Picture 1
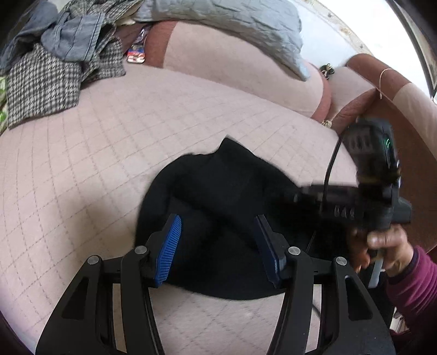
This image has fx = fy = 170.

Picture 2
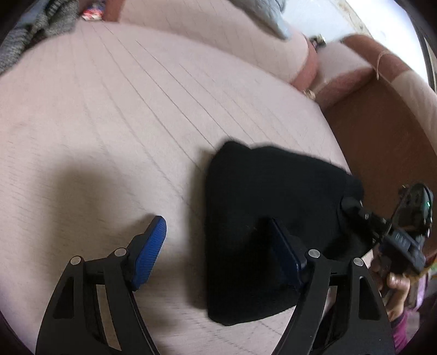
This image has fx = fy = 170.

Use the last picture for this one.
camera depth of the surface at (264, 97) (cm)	32
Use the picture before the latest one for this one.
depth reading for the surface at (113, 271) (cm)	6
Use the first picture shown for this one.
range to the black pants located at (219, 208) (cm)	19
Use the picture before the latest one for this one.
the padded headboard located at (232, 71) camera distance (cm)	49
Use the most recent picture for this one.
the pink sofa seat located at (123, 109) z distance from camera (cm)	15
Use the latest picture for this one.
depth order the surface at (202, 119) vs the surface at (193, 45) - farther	surface at (193, 45)
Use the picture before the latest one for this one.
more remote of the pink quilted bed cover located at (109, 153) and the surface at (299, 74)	surface at (299, 74)
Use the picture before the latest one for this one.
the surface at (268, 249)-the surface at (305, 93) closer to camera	surface at (268, 249)
